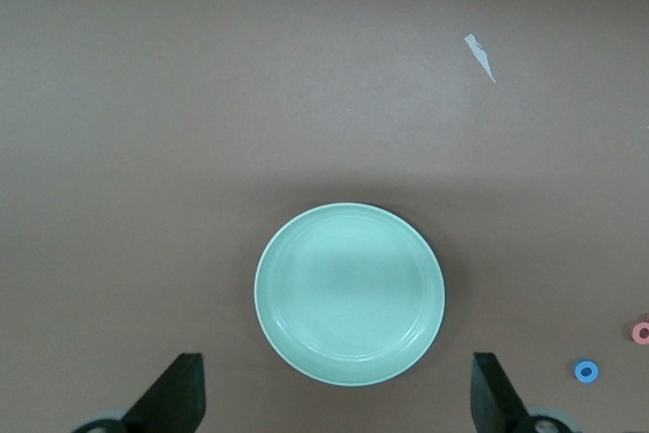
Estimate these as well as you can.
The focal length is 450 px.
[INFO] the green plate at pixel (350,291) approach depth from the jaw tips: 32.0 cm
